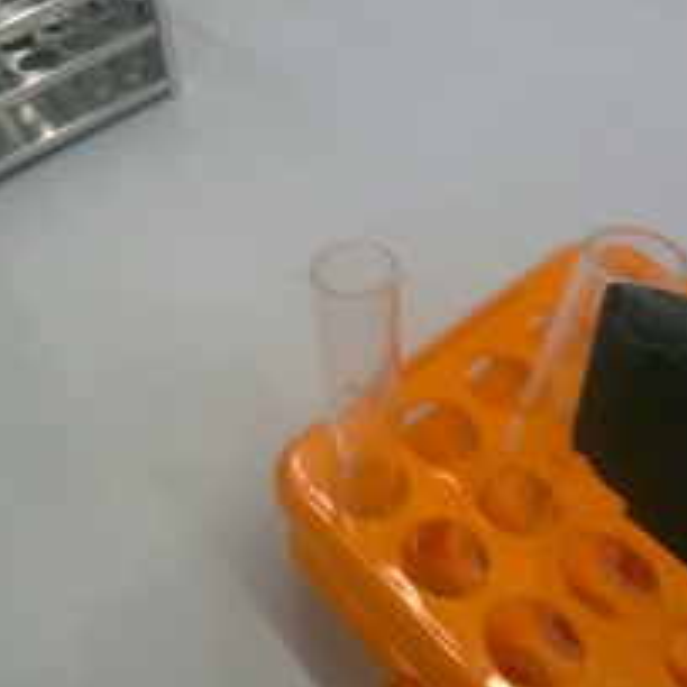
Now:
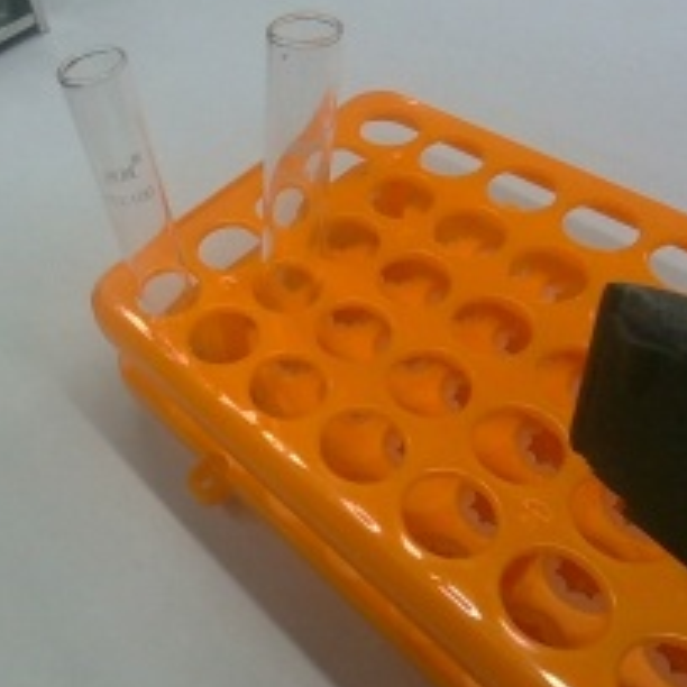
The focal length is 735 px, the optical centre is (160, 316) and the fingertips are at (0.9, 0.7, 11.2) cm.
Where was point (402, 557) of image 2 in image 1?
out of view
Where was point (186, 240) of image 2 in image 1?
[390, 415]
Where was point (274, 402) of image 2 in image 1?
[510, 653]
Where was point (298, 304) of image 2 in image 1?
[534, 526]
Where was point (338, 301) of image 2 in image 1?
[579, 527]
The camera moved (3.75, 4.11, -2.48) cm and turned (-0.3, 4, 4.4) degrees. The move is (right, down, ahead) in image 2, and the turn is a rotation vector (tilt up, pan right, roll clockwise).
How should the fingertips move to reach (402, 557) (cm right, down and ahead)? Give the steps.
Same point in image 1: out of view, so can't triangulate
Estimated depth ≈ 14.2 cm
Right of the camera = (x - centre x) * depth / focal length = (402 - 160) * 14.2 / 735 = 4.7 cm
Down from the camera = (y - centre y) * depth / focal length = (557 - 316) * 14.2 / 735 = 4.7 cm
Offset = (right, down, depth) - fingertips = (4.7, 4.7, 14.2) - (0.9, 0.7, 11.2) = (3.8, 4.0, 3.0) cm
Is that point where the fingertips would close? no
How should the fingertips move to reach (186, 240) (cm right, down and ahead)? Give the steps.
Same point in image 1: (390, 415)
Lens distortion: small
Corrected for the turn = (390, 415) rotated by (0.3, -4, -4.4) degrees = (341, 394)
Parallax in x = 341 - 186 = 155 px
Pixels from centre = 341 - 160 = 181 px
Depth = (focal length * move right - pixels from centre * move ahead) / parallax = (735 * 3.75 - 181 * (-2.48)) / 155 = (2756.25 - (-448.88)) / 155 = 3205.13 / 155 = 20.7 cm
Right of the camera = (x - centre x) * depth / focal length = (186 - 160) * 20.7 / 735 = 0.7 cm
Down from the camera = (y - centre y) * depth / focal length = (240 - 316) * 20.7 / 735 = -2.1 cm
Offset = (right, down, depth) - fingertips = (0.7, -2.1, 20.7) - (0.9, 0.7, 11.2) = (-0.2, -2.8, 9.5) cm
Is that point where the fingertips would close? no
